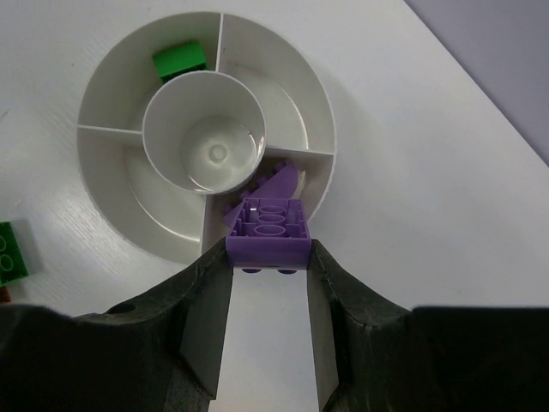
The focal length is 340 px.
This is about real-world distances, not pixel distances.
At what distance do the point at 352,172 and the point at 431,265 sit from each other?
0.375 feet

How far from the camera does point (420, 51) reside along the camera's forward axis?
30.3 cm

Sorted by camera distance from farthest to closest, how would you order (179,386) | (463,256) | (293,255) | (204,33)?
1. (463,256)
2. (204,33)
3. (293,255)
4. (179,386)

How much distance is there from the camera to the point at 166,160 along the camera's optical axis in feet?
0.637

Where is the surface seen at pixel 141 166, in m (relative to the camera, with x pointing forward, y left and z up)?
(0.262, 0.109, 0.029)

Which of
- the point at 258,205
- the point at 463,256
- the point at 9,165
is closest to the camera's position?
the point at 258,205

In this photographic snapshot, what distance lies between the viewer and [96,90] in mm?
190

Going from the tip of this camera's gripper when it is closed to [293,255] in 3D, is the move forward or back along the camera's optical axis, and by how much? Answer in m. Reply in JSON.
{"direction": "back", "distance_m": 0.021}

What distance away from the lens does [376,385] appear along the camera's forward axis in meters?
0.049

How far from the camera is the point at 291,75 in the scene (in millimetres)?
225

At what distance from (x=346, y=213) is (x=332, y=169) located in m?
0.108

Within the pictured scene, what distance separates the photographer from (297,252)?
0.128 meters

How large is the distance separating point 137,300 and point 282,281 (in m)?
0.222

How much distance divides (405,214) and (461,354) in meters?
0.292

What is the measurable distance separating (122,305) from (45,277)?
0.253 meters

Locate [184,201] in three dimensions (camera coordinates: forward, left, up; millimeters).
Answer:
(266, 77, 2)

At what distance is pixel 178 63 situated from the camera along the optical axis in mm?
212

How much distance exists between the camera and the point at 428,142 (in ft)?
1.006

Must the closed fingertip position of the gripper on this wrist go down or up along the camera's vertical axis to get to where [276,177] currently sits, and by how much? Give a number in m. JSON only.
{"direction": "up", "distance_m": 0.036}

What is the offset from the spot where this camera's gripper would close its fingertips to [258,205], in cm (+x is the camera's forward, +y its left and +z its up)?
(3.2, 0.7, 1.8)

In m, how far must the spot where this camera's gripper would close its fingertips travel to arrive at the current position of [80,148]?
0.124

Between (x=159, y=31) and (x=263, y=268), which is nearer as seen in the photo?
(x=263, y=268)

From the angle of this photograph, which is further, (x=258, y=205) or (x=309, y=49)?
(x=309, y=49)

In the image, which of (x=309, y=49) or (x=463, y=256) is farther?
(x=463, y=256)

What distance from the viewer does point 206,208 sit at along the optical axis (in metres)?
0.195

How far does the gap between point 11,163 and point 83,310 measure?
0.133 m

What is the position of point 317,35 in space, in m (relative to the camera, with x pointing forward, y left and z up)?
(0.292, -0.032, 0.147)
